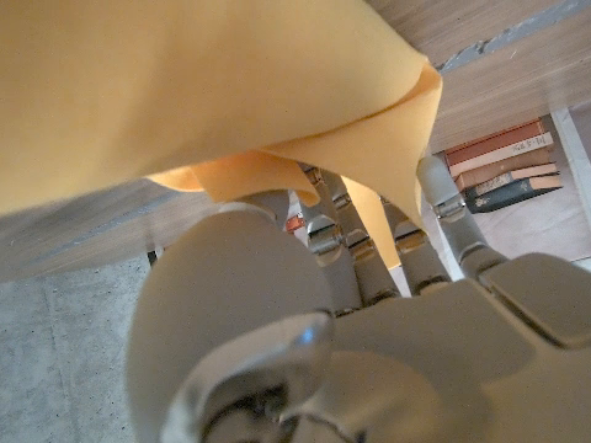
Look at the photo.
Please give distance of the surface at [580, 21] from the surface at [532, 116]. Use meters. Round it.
0.19 meters
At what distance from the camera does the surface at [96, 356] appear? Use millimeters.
974 millimeters
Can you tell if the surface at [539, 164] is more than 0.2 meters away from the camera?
yes
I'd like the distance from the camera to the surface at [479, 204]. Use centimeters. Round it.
34 centimeters
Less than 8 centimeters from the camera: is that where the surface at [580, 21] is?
no
